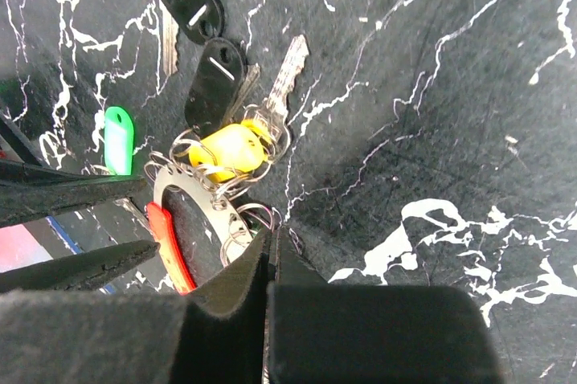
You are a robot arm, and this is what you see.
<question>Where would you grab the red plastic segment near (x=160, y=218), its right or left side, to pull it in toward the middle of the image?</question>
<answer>right</answer>
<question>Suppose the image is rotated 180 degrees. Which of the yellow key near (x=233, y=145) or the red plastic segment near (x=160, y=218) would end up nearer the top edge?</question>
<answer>the red plastic segment</answer>
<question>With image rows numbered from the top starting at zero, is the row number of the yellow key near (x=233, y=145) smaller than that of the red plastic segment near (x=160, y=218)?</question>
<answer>yes</answer>
